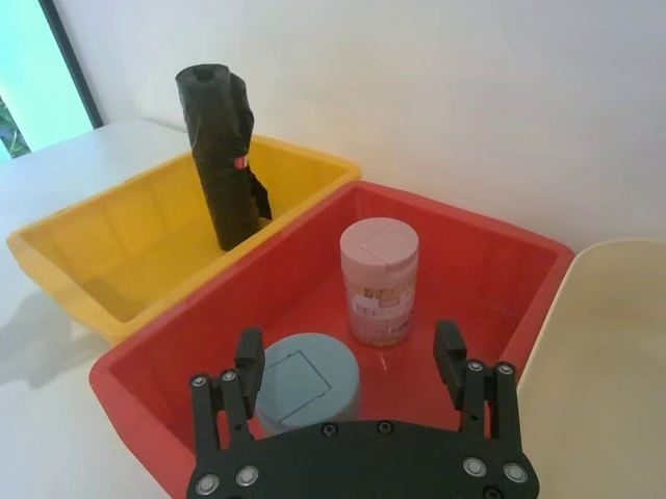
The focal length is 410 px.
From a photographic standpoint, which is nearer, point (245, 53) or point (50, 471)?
point (50, 471)

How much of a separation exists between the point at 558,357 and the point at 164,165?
369 mm

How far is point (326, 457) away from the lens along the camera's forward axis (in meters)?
0.10

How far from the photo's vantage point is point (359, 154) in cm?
45.1

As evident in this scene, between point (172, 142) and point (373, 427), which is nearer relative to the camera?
point (373, 427)

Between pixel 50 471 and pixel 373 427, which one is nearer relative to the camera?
pixel 373 427

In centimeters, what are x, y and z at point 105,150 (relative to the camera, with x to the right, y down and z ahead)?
(-34.1, -14.8, 60.4)

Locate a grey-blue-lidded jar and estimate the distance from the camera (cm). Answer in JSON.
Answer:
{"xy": [307, 379], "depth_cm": 18.0}

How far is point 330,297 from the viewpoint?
332mm

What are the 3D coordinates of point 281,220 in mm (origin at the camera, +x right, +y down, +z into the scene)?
(-40, -21, 304)

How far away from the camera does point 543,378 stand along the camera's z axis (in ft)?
0.85

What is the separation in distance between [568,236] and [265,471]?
33.8 centimetres

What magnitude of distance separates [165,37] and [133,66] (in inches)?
5.02

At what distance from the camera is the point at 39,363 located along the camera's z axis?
1.001 feet

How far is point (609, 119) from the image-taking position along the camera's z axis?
291 millimetres

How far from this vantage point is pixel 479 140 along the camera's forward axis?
35.9 centimetres

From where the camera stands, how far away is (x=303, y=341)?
19.6 cm

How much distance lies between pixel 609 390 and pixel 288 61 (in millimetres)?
416
